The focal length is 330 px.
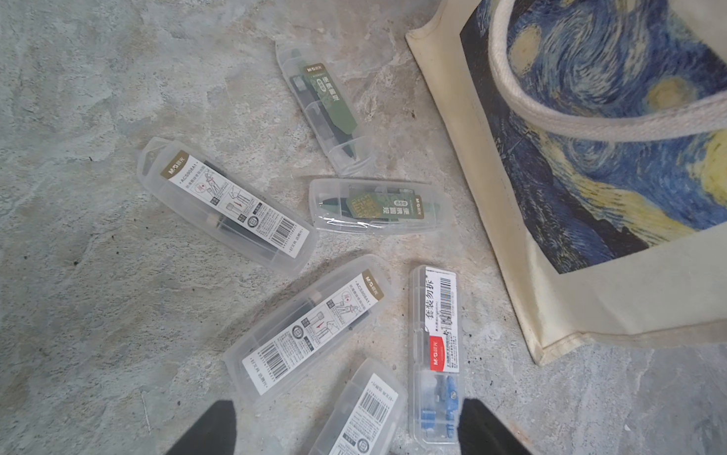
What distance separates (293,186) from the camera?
27.7cm

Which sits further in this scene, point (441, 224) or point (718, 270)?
point (441, 224)

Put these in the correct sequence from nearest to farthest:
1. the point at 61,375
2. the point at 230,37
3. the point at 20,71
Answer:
the point at 61,375 → the point at 20,71 → the point at 230,37

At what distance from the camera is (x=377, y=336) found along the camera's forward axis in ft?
0.862

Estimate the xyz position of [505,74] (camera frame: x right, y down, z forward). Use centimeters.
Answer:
(9.2, -9.3, 21.9)

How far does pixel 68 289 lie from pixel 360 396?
0.200 meters

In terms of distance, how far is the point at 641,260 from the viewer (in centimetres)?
21.4

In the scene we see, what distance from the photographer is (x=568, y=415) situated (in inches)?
11.98

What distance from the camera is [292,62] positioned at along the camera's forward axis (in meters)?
0.300

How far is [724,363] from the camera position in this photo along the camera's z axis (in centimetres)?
40.0

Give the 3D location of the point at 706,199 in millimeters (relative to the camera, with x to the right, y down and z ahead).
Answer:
(177, -14, 178)

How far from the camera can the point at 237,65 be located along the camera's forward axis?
0.291m

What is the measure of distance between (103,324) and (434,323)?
0.228 meters

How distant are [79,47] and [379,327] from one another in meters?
0.310

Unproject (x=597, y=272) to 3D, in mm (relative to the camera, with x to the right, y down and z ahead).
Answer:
(163, 29, 239)

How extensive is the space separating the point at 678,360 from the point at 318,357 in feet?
1.312

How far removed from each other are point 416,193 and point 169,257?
8.10 inches

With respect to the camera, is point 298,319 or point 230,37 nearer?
point 298,319

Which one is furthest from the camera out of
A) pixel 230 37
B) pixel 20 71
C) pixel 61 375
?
pixel 230 37

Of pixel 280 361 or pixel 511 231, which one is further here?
pixel 511 231

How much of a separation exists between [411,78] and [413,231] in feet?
0.550

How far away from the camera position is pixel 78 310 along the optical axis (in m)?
0.199

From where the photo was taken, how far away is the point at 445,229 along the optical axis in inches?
12.49
